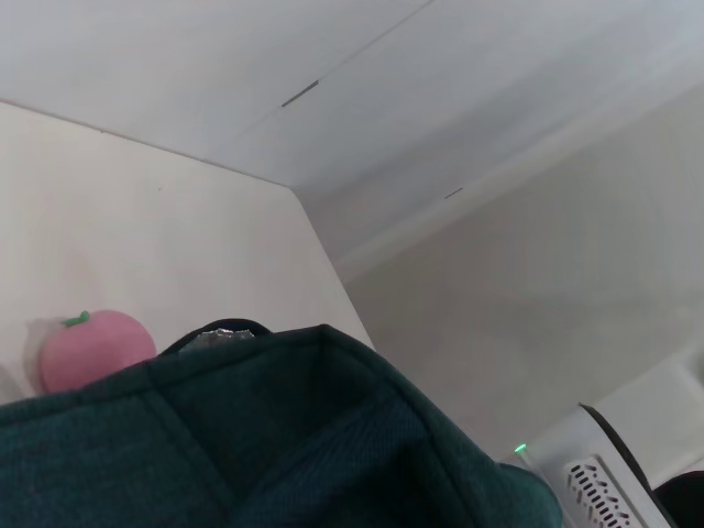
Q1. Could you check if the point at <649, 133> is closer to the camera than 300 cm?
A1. yes

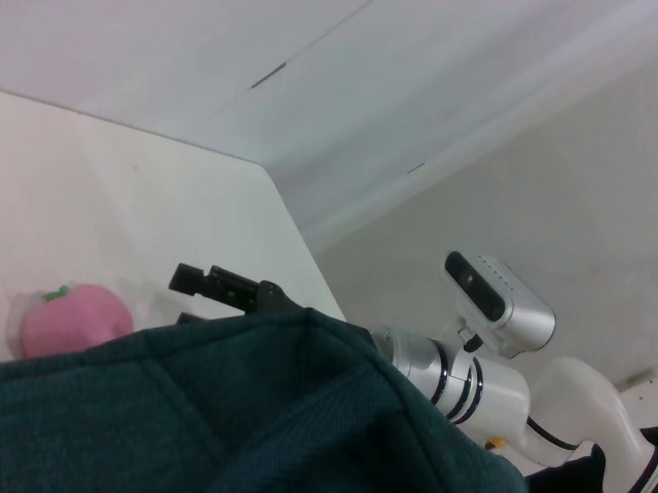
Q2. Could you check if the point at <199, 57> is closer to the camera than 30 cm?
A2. no

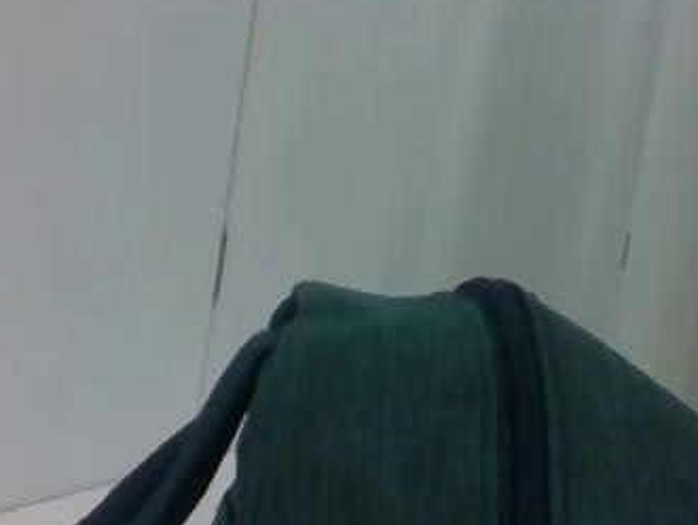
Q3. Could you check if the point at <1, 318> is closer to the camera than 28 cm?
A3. no

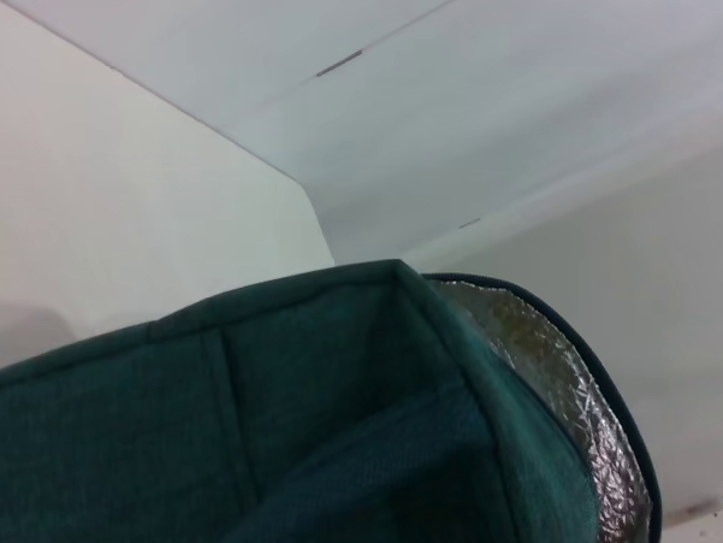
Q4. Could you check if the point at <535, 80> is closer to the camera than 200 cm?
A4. yes

